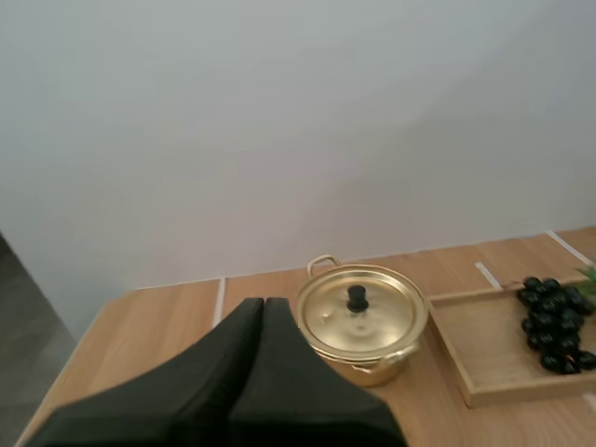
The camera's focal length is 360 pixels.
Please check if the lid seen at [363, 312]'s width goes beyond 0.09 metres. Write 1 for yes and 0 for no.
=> 1
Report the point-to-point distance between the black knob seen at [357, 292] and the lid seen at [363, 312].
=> 0.026 metres
